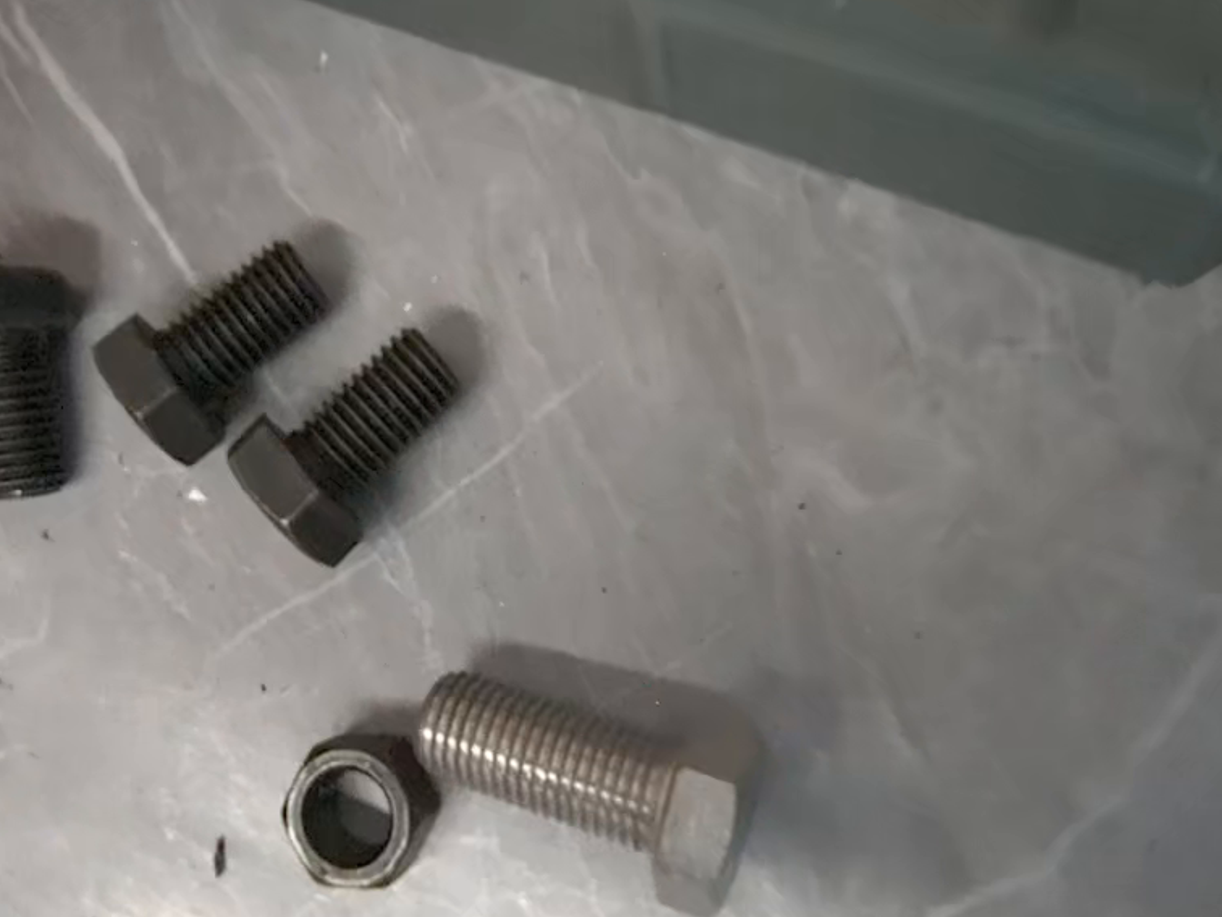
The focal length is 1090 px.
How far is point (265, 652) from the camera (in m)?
0.182
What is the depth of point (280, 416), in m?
0.180
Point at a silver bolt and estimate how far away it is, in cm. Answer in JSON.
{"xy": [506, 743], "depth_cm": 15.7}
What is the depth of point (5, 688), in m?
0.192
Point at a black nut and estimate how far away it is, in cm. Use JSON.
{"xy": [356, 798], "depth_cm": 17.8}
